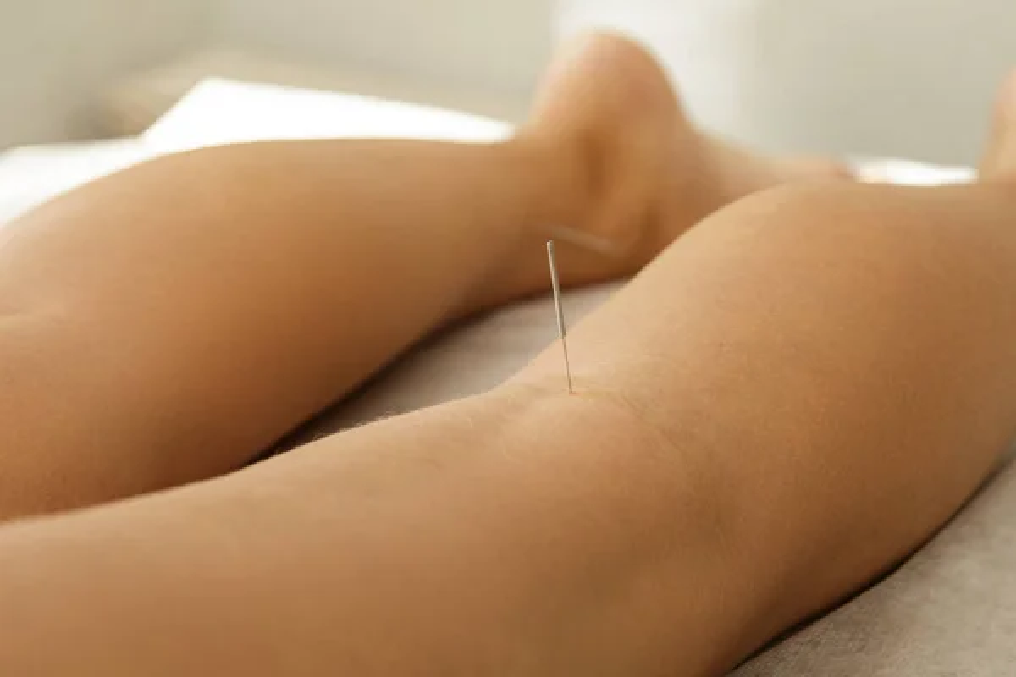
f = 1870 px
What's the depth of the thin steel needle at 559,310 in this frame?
49 cm.
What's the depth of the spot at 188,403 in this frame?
50 cm.
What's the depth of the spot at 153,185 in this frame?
54 cm.
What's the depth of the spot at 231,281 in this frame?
52 cm.
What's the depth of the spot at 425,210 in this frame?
59 cm.
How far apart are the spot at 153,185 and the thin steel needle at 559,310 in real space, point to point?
14 cm.
